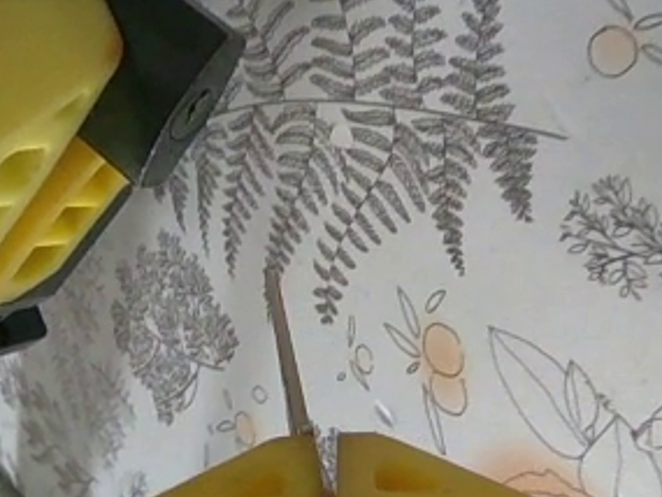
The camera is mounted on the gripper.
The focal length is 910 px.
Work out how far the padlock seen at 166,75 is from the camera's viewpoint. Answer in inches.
5.9

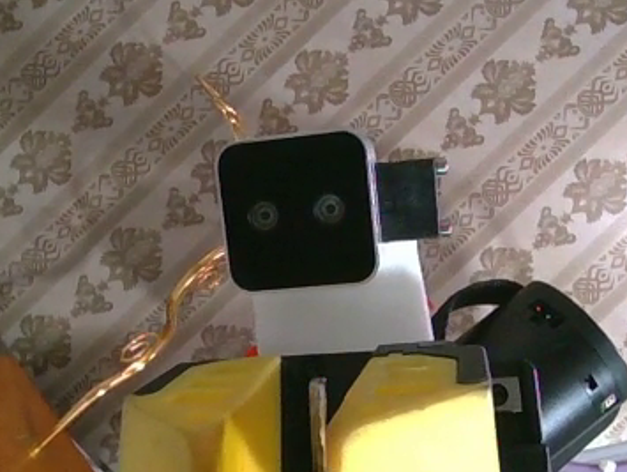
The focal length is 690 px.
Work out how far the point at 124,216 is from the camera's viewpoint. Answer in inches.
28.7

